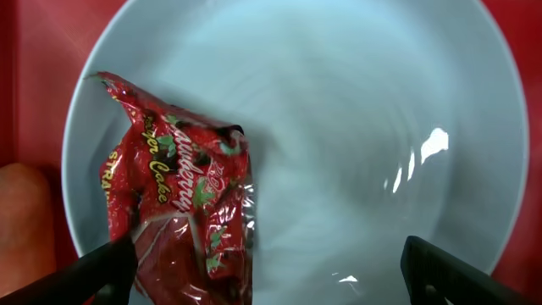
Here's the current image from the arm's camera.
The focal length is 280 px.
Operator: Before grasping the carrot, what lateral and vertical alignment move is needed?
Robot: Shift it 8.6 centimetres left and 0.4 centimetres up.
